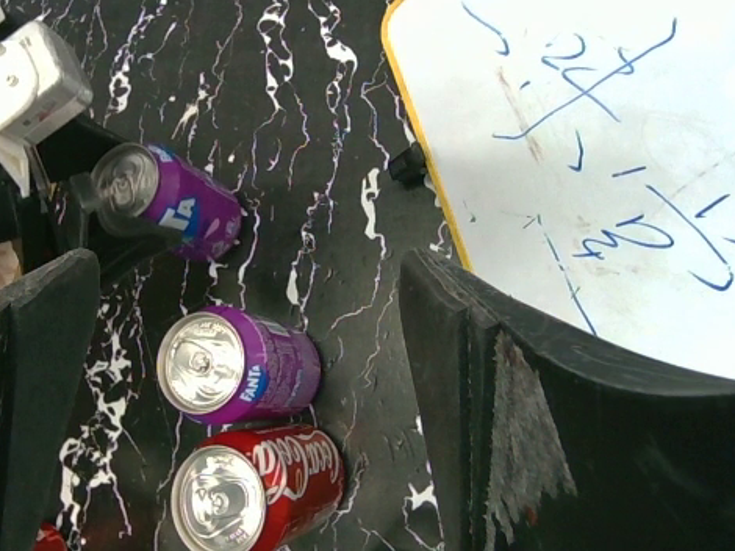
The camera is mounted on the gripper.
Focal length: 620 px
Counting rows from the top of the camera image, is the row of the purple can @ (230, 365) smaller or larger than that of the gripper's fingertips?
larger
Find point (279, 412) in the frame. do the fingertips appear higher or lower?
higher
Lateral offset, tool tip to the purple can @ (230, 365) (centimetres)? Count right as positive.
-1.9
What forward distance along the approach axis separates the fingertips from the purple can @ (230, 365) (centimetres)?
5.6
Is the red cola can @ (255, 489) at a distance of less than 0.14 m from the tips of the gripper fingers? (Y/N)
N
